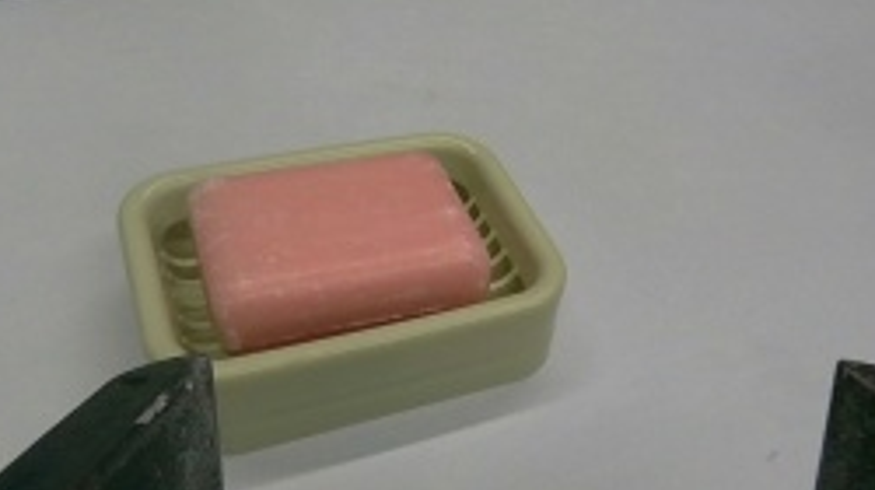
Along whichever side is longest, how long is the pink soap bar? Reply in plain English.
Somewhere around 2.9 inches.
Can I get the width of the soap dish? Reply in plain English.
Somewhere near 3.1 inches.
